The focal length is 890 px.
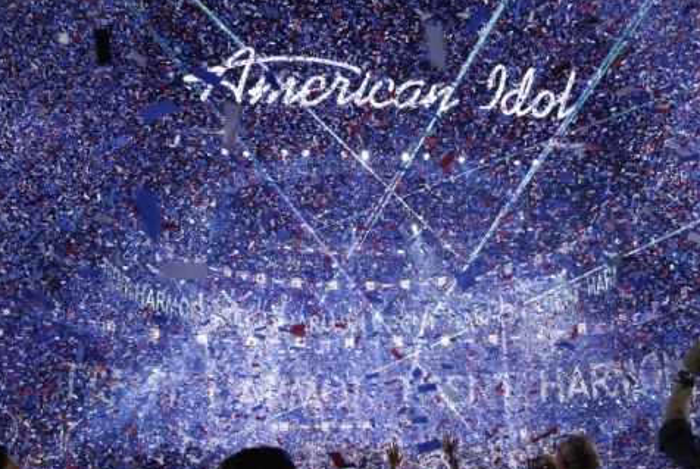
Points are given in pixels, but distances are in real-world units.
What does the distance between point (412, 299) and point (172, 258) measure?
602cm

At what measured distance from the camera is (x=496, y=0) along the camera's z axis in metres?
18.5

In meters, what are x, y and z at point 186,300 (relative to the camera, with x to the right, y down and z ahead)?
(-3.96, 1.61, 21.76)

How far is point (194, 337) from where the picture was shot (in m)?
21.4

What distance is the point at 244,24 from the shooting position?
17625 millimetres

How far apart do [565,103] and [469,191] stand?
3.33 metres

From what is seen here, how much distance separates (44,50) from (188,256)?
729 cm

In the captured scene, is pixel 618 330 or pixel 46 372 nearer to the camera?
pixel 46 372

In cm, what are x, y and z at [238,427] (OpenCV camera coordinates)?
(-257, 447, 2067)

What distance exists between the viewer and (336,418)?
2098 cm

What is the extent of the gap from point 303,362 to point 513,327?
5962 millimetres

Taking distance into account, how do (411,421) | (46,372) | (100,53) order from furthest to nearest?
(411,421)
(46,372)
(100,53)

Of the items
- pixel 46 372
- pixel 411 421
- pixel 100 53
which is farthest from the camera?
pixel 411 421

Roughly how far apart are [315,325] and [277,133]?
16.8ft

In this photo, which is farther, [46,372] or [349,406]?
[349,406]

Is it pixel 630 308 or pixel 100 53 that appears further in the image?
pixel 630 308

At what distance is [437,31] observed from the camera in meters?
19.1

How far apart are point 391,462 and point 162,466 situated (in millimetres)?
9521

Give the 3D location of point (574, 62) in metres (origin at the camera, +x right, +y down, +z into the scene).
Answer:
(4.88, -3.74, 19.36)

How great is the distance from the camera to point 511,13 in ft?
60.8

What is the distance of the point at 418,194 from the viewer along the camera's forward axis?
22.3 meters

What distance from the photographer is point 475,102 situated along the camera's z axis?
1980cm

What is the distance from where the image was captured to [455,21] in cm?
1891
